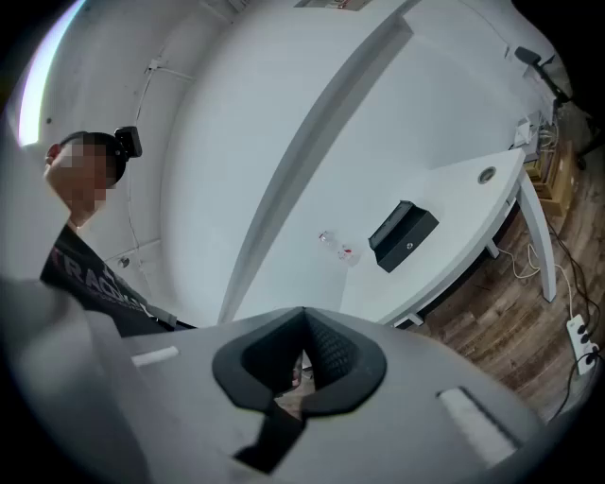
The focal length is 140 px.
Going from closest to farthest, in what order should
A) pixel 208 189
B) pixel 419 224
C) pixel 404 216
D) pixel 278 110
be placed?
pixel 419 224, pixel 404 216, pixel 278 110, pixel 208 189

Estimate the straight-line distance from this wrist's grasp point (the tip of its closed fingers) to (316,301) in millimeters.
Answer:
1063

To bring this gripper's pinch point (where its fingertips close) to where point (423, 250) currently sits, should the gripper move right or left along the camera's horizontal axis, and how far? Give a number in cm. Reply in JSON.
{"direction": "right", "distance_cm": 34.8}

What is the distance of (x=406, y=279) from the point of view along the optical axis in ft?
1.115

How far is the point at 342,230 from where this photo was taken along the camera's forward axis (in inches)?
33.66

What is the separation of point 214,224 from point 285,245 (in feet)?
2.090

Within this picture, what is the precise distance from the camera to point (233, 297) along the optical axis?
1.463 m

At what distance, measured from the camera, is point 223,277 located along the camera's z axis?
3.937 ft

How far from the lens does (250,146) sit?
30.30 inches

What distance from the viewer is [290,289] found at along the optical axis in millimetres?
1129

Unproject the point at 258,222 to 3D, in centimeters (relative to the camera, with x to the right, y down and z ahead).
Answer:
(-32.1, -11.9, 98.3)

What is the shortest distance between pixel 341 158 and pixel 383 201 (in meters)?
0.343

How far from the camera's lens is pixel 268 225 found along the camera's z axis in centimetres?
103.4

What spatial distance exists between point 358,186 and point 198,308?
8.268 feet

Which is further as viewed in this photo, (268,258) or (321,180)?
(268,258)

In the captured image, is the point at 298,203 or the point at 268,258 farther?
the point at 268,258

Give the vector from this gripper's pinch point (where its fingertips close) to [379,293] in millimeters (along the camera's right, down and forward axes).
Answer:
(251, 122, 308)

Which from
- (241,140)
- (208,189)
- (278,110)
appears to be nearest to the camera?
(278,110)

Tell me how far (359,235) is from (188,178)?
1555 mm

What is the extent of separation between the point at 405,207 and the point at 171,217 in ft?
7.253

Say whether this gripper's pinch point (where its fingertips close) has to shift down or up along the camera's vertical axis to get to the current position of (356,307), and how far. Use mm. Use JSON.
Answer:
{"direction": "down", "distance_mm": 198}

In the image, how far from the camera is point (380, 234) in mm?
558

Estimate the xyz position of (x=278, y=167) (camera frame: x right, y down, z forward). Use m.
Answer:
(-0.145, -0.408, 0.756)

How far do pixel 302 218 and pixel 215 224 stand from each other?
73.1 cm

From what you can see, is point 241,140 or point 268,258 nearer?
point 241,140

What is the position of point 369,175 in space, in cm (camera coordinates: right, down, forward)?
(36.4, -35.8, 71.8)

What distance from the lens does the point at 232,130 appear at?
2.578 ft
